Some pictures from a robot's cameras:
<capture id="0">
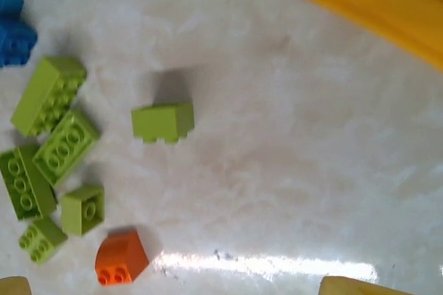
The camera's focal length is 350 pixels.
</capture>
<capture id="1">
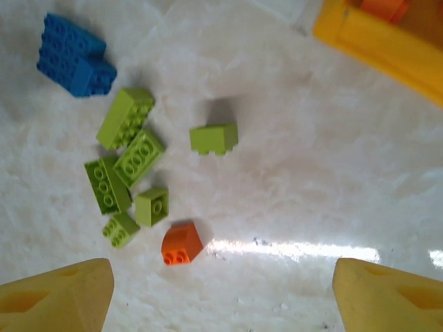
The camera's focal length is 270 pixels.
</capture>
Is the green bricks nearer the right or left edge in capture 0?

Left

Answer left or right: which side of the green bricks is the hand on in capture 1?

Right

